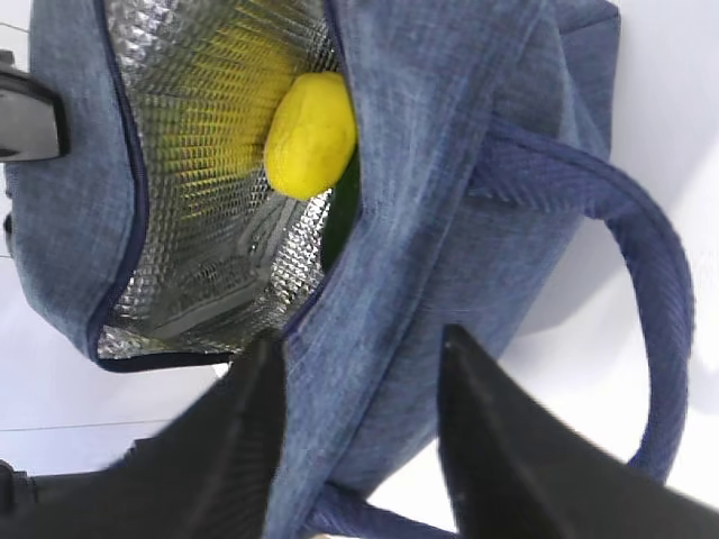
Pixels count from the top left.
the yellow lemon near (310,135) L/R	left
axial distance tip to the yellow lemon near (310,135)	18.3 cm
